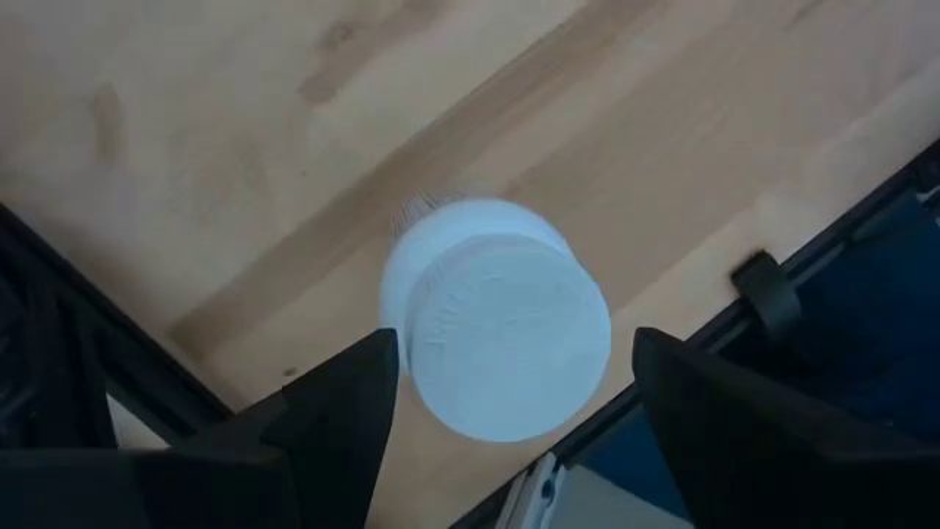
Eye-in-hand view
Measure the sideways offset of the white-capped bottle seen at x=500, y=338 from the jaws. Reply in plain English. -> Relative to the jaws, the side-to-side position of the white-capped bottle seen at x=500, y=338 is 0.4 centimeters to the left.
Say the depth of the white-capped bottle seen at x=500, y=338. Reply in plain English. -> From the lens, the white-capped bottle seen at x=500, y=338 is about 10.9 centimeters away.
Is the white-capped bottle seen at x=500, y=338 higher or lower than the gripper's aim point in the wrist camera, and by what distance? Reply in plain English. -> Viewed through the wrist-mounted camera, the white-capped bottle seen at x=500, y=338 is displaced vertically from the gripper's boresight by 0.3 centimeters up.
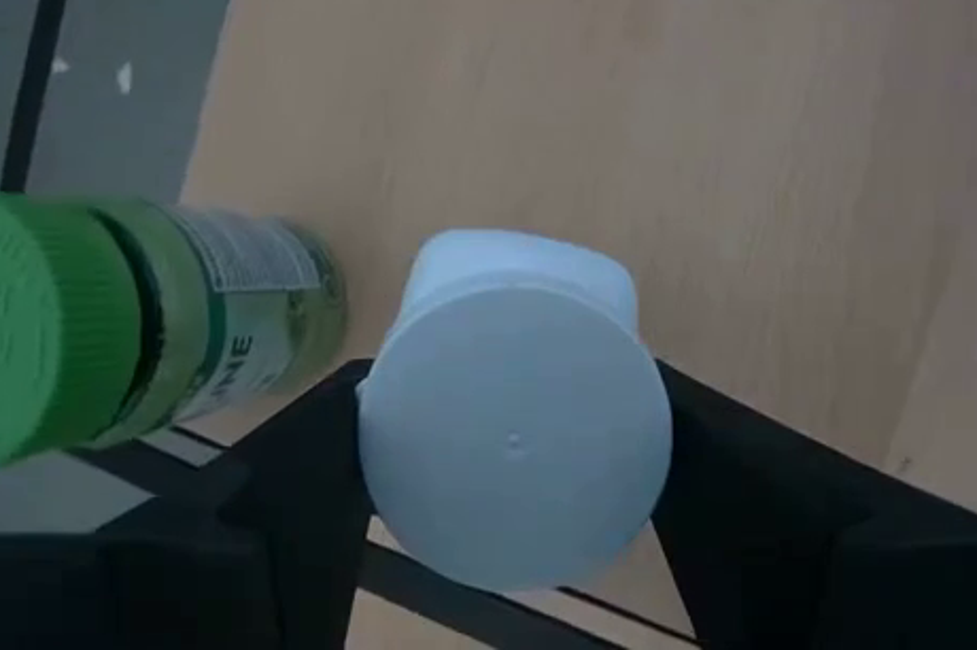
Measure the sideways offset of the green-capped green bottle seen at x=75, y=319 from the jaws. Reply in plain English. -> Relative to the jaws, the side-to-side position of the green-capped green bottle seen at x=75, y=319 is 6.3 centimeters to the left.
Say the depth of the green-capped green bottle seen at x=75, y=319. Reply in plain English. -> From the lens, the green-capped green bottle seen at x=75, y=319 is about 9.9 centimeters away.
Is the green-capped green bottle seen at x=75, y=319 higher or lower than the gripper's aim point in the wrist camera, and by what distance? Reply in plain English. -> Viewed through the wrist-mounted camera, the green-capped green bottle seen at x=75, y=319 is displaced vertically from the gripper's boresight by 1.5 centimeters up.
